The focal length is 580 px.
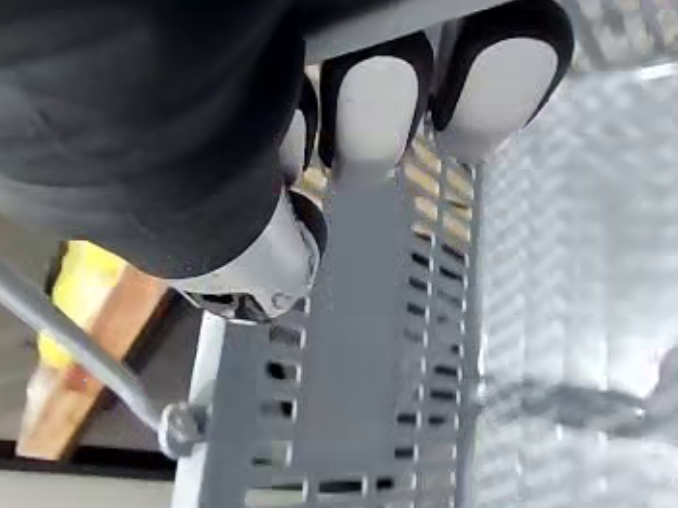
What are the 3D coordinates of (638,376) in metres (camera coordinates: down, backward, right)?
(0.055, -0.285, 0.133)

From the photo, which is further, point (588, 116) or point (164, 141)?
point (588, 116)

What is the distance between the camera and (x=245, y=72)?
6.5 cm

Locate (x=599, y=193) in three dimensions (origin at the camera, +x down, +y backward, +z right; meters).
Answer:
(-0.031, -0.308, 0.127)

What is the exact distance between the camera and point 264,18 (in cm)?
6.2

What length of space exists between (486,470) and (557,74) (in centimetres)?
25.0

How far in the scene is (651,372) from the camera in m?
0.28

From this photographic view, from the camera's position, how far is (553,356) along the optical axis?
0.997 feet

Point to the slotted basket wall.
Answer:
[368, 439]

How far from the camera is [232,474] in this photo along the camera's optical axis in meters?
0.18

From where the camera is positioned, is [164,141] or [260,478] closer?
[164,141]

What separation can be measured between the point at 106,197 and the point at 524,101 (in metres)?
0.07

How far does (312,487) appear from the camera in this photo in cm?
21.3

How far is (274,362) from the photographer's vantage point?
200 millimetres

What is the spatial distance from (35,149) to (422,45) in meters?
0.06

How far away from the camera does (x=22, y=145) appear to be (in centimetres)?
5.9

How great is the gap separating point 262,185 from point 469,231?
0.829 feet

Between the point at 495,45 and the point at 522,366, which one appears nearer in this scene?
the point at 495,45
